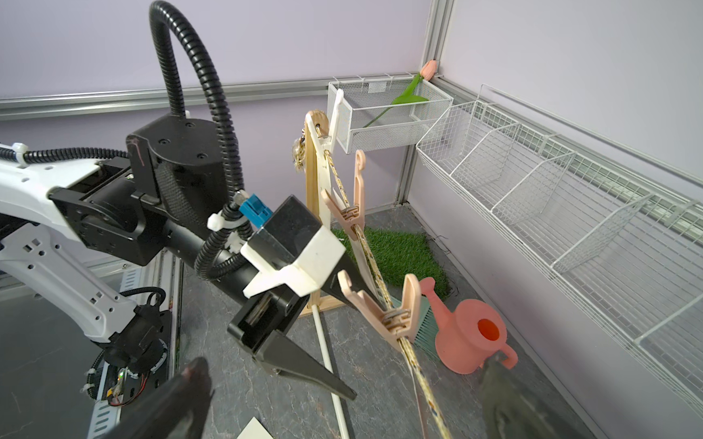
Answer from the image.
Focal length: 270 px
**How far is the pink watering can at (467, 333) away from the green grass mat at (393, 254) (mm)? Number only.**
272

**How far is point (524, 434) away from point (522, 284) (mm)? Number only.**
642

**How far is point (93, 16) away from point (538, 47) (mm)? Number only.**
788

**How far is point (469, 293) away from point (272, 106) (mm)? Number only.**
662

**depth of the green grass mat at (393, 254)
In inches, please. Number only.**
29

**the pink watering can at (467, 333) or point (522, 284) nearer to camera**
pink watering can at (467, 333)

